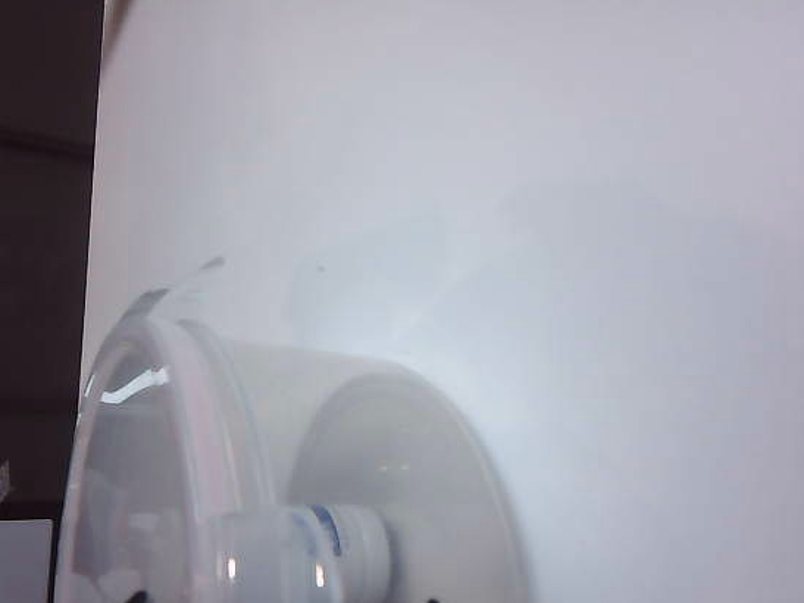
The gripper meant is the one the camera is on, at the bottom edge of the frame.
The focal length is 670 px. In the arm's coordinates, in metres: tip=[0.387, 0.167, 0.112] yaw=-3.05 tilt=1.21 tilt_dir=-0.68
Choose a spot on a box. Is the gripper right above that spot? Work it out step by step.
Box: pixel (312, 489)
Going straight down, the gripper lands at: (661, 566)
Offset right in the picture ≈ -0.149 m
Offset up in the picture ≈ 0.006 m
Picture right, in the arm's axes = (cos(yaw), sin(yaw)) = (cos(-3.05), sin(-3.05)) = (-0.996, -0.091)
Picture up, in the arm's axes = (-sin(yaw), cos(yaw)) = (0.091, -0.996)
Move = offset right × picture right + offset up × picture up = -0.149 × (-0.996, -0.091) + 0.006 × (0.091, -0.996) = (0.149, 0.008) m
Target = tip + move = (0.387, 0.167) + (0.149, 0.008) = (0.536, 0.175) m
Distance to move = √(0.149² + 0.008²) = 0.149 m
Lined up (within 0.02 m)? 0.149 ≥ 0.02, so no
